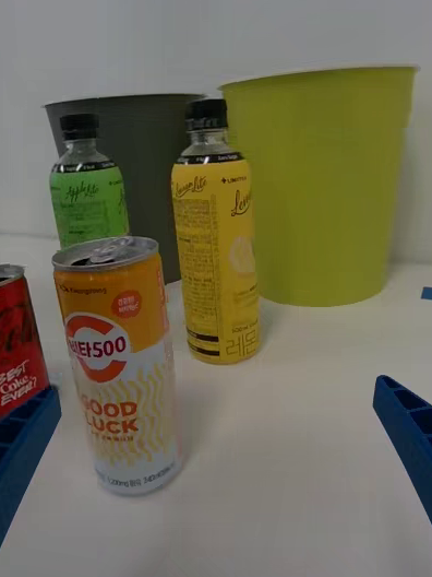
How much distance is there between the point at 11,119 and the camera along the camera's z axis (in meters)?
0.789

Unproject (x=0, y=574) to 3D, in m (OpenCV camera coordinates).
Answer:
(-0.100, 0.132, 0.204)

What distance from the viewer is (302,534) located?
0.691 feet

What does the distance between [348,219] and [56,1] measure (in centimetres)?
59.6

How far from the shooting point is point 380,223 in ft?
1.443

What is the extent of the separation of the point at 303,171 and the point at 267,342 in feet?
0.541

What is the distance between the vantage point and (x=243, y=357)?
36.2cm

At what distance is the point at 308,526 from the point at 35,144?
2.596ft

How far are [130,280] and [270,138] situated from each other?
261 millimetres

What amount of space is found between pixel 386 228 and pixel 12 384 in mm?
381

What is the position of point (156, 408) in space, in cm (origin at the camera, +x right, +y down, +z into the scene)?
(-3.1, 6.2, 22.4)

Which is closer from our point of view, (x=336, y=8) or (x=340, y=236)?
(x=340, y=236)

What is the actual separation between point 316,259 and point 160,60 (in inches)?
15.72

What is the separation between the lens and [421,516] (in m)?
0.214

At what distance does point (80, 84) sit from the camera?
69.3 centimetres

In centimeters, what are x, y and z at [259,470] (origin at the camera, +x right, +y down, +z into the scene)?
(2.5, 10.5, 25.1)

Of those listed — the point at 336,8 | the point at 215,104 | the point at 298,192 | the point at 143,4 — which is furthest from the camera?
the point at 143,4

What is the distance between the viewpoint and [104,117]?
455 millimetres

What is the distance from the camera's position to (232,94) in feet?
1.335

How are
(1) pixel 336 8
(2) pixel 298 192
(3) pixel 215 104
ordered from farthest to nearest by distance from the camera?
(1) pixel 336 8 > (2) pixel 298 192 > (3) pixel 215 104

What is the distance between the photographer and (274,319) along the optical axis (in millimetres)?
438

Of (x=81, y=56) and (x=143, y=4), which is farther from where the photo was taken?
(x=81, y=56)

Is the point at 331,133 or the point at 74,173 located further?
the point at 331,133
